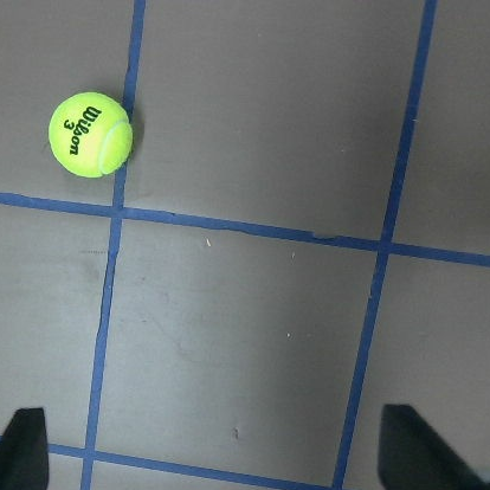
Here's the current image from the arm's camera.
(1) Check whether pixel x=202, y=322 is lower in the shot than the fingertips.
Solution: no
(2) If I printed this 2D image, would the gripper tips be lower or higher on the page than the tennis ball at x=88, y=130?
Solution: lower
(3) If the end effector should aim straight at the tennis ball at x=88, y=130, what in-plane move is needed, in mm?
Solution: left: 83 millimeters, up: 97 millimeters
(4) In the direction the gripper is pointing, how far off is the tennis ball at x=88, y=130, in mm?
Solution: 287 millimeters
